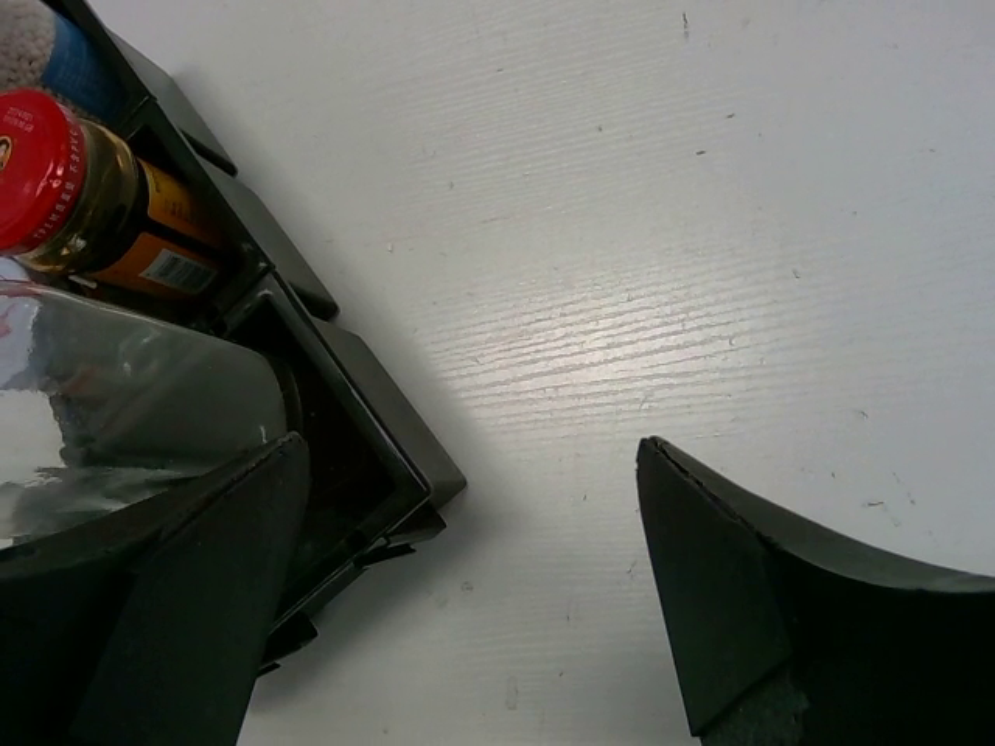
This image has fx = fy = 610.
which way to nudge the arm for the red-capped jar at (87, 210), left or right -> left
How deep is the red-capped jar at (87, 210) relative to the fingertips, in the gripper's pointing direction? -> 0.116 metres
